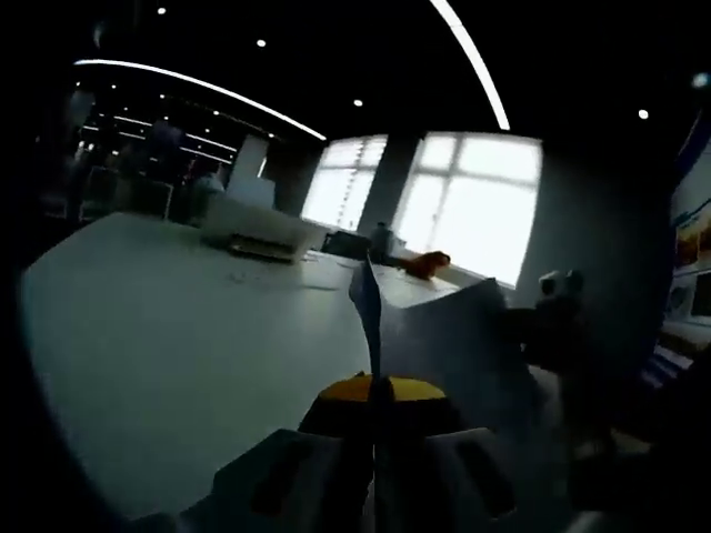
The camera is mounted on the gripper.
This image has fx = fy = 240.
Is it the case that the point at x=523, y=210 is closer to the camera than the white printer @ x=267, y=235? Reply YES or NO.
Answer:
NO
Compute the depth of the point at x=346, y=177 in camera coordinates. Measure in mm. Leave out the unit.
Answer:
3873
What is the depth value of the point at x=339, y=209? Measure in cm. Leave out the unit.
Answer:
386.0
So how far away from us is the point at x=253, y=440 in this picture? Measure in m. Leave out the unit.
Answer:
0.108
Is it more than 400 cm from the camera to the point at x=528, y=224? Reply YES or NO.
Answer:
NO
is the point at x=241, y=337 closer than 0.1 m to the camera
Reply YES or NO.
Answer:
NO
